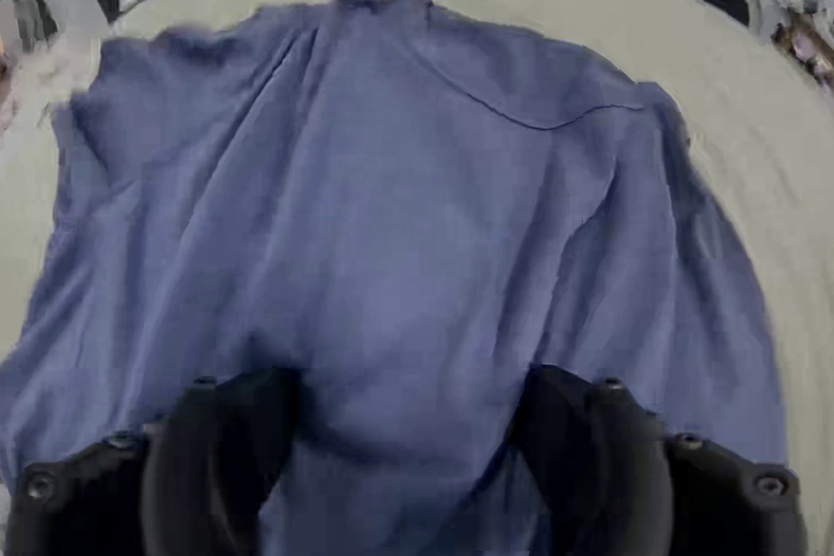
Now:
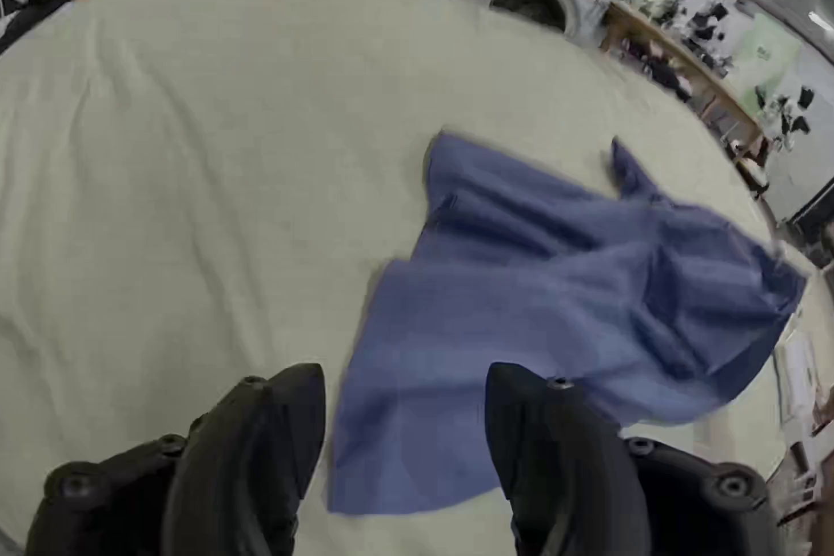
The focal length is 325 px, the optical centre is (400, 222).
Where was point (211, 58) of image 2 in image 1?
[574, 8]
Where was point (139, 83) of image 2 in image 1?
[504, 13]
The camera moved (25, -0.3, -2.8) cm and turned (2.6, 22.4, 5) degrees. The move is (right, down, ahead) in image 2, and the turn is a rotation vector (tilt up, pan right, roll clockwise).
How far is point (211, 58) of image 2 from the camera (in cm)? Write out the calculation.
Match in image 1: (574, 8)
Lens distortion: too large to triangulate
Estimated depth ≈ 29.3 cm
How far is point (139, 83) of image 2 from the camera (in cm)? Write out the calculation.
Match in image 1: (504, 13)
Lens distortion: too large to triangulate
Estimated depth ≈ 24.5 cm
